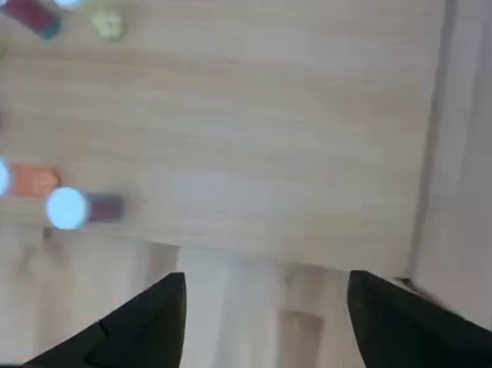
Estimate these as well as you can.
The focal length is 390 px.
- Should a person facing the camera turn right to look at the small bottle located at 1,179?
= yes
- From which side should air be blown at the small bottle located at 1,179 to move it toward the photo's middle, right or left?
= left
